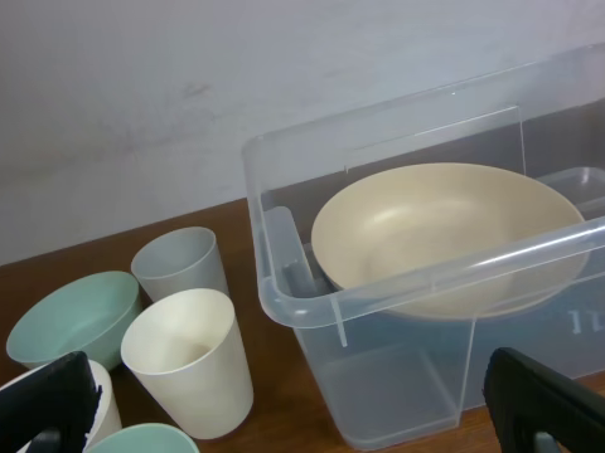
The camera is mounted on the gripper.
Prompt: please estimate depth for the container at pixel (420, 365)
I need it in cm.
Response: It's about 21.9 centimeters away.

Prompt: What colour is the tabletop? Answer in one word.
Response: brown

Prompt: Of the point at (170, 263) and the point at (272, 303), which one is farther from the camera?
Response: Farther: the point at (170, 263)

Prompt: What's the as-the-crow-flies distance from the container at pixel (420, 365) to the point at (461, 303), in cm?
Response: It comes to 4.4 centimeters.

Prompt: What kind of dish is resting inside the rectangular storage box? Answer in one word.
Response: bowl

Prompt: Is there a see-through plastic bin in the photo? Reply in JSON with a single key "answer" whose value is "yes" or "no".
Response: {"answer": "yes"}

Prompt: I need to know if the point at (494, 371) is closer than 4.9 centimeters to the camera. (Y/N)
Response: N

